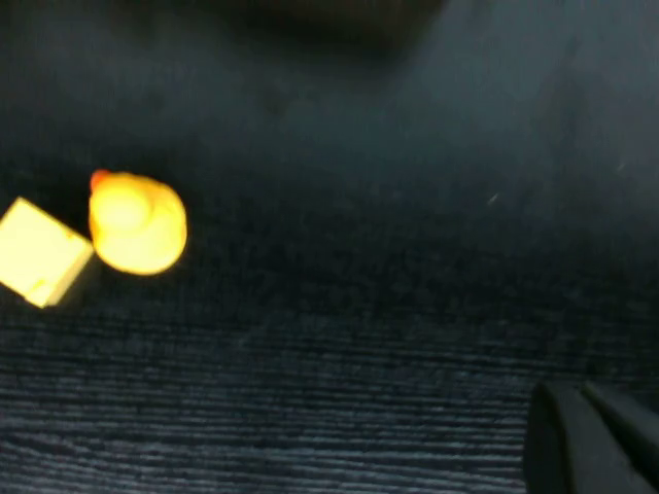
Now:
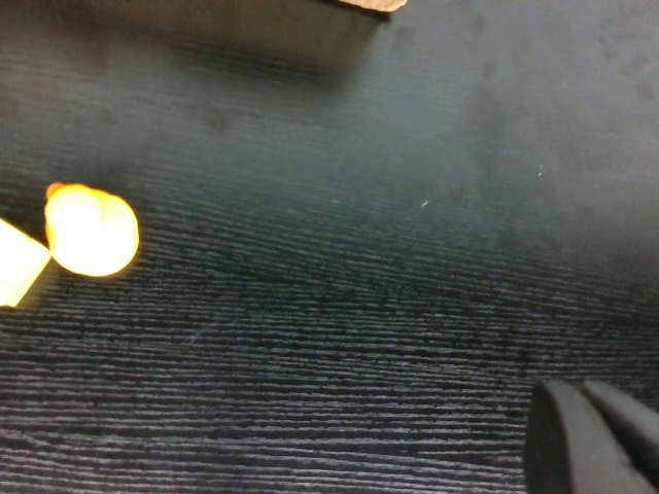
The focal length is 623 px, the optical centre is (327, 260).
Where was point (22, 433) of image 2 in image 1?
[61, 439]
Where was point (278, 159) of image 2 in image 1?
[336, 147]
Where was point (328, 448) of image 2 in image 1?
[380, 461]
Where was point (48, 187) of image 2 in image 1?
[93, 175]
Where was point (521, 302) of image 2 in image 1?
[592, 310]
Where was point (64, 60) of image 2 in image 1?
[108, 33]
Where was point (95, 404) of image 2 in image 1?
[138, 410]
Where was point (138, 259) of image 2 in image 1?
[185, 256]
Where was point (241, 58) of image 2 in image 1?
[300, 33]
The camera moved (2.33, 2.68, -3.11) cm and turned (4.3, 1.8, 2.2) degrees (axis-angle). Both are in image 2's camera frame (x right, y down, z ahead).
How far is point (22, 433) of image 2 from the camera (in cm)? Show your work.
In image 1: (61, 439)
Lens distortion: small
With the camera's turn undone = (61, 439) rotated by (-4.3, -1.8, -2.2) degrees = (39, 505)
Shift in y = 505 - 433 = 72 px
Pixels from centre = 505 - 260 = 245 px
Depth = (focal length · move down - pixels from centre · move ahead) / shift = (623 · 2.68 - 245 · (-3.11)) / 72 = (1669.64 - (-761.95)) / 72 = 2431.59 / 72 = 33.8 cm
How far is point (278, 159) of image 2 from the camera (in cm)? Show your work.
In image 1: (336, 147)
Lens distortion: small
With the camera's turn undone = (336, 147) rotated by (-4.3, -1.8, -2.2) degrees = (313, 195)
Shift in y = 195 - 159 = 36 px
Pixels from centre = 195 - 260 = -65 px
Depth = (focal length · move down - pixels from centre · move ahead) / shift = (623 · 2.68 - (-65) · (-3.11)) / 36 = (1669.64 - 202.15) / 36 = 1467.49 / 36 = 40.8 cm
